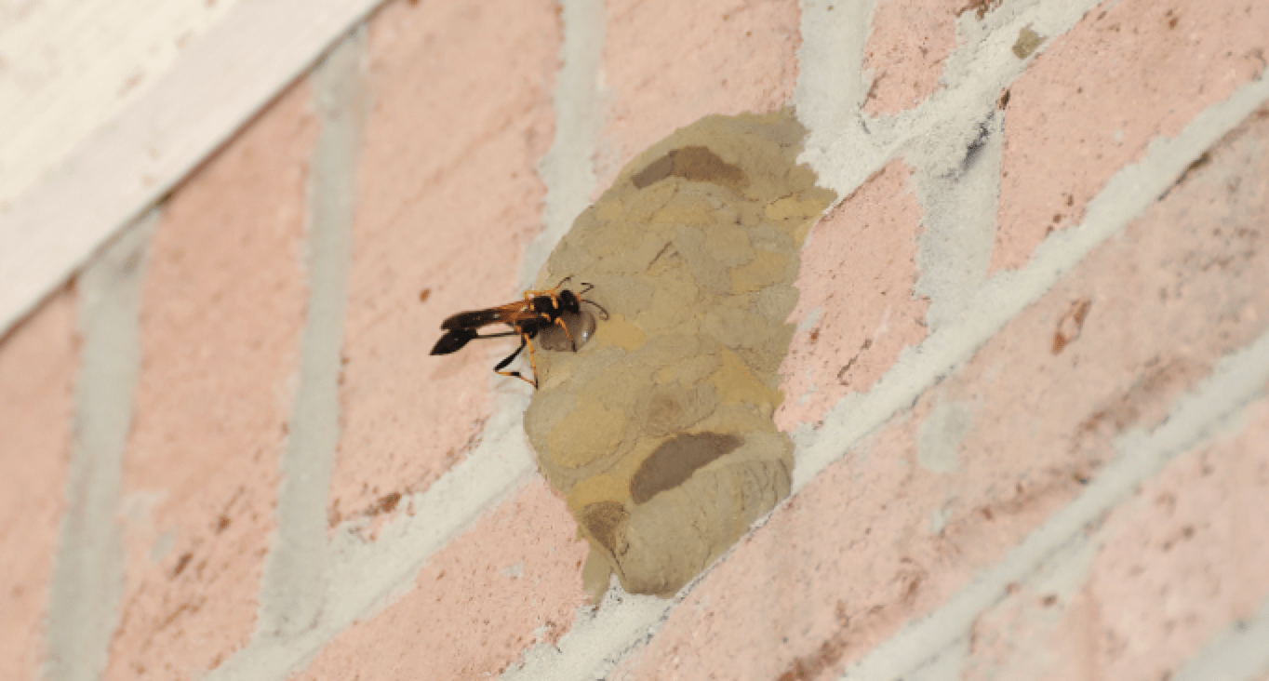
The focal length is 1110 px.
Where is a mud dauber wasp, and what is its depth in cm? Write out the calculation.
Location: (519, 324)
Edge pixels: (432, 349), (598, 303)
Span in the image = sqrt((598 - 432)^2 + (349 - 303)^2) = 172 px
Real span: about 2.6 cm
Depth = focal length * real span / span in the image = 1110 * 2.6 / 172 = 16.8 cm
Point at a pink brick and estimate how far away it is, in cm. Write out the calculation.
Location: (213, 400)
Edge pixels: (167, 674), (289, 90)
Span in the image = sqrt((289 - 167)^2 + (674 - 90)^2) = 597 px
Real span: about 10.6 cm
Depth = focal length * real span / span in the image = 1110 * 10.6 / 597 = 19.7 cm
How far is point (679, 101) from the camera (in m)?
0.17
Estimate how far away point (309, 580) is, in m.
0.17
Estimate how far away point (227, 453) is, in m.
0.19
